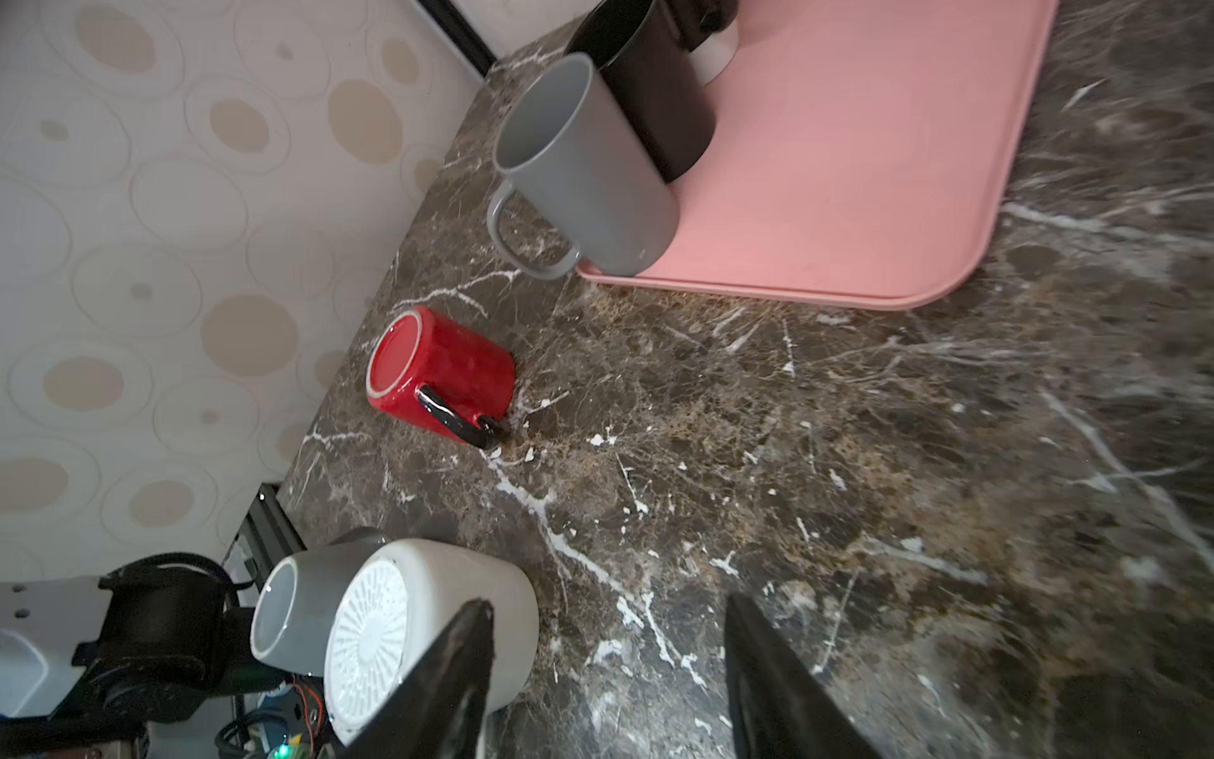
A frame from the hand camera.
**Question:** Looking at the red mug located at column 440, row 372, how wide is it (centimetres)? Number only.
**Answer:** 8.0

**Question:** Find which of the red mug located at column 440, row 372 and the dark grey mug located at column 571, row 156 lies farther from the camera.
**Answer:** red mug

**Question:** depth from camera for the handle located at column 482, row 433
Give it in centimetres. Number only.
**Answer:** 32.2

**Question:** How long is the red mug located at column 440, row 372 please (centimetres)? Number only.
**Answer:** 11.4

